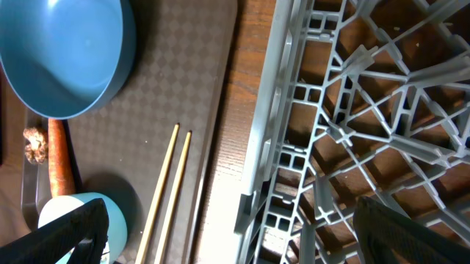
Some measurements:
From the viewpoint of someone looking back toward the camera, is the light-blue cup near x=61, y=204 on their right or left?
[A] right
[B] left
A
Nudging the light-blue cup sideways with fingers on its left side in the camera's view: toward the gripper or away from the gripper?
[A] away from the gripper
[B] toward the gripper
B
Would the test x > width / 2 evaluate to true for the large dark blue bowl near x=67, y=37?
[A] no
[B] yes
A
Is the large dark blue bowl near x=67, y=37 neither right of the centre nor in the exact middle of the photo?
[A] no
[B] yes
B
